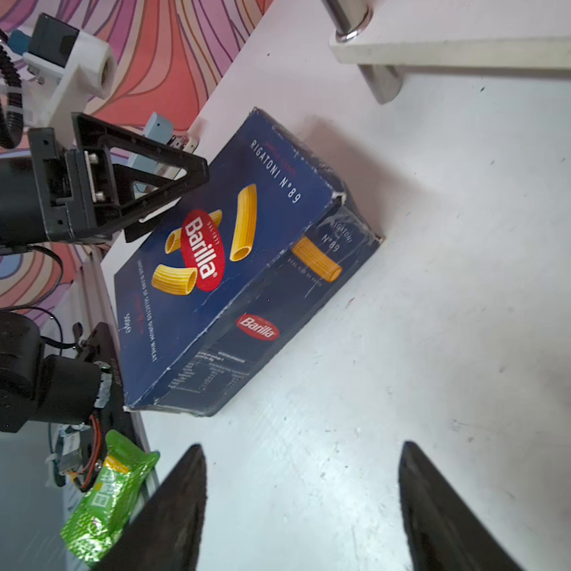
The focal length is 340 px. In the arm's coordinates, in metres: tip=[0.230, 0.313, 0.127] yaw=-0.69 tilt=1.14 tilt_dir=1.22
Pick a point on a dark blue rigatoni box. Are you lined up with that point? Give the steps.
Dark blue rigatoni box: pixel (210, 313)
Going straight down, the gripper lands at: (422, 475)
Offset right in the picture ≈ -0.096 m
Offset up in the picture ≈ 0.087 m
Picture right, in the arm's axes = (cos(yaw), sin(yaw)) = (cos(-0.69), sin(-0.69)) = (0.771, -0.637)
Picture up, in the arm's axes = (-sin(yaw), cos(yaw)) = (0.637, 0.771)
Move = offset right × picture right + offset up × picture up = -0.096 × (0.771, -0.637) + 0.087 × (0.637, 0.771) = (-0.019, 0.128) m
Goal = tip + move = (0.230, 0.313) + (-0.019, 0.128) = (0.211, 0.441) m
Length of the move = √((-0.019)² + 0.128²) = 0.129 m
Lined up (within 0.02 m)? 0.129 ≥ 0.02, so no
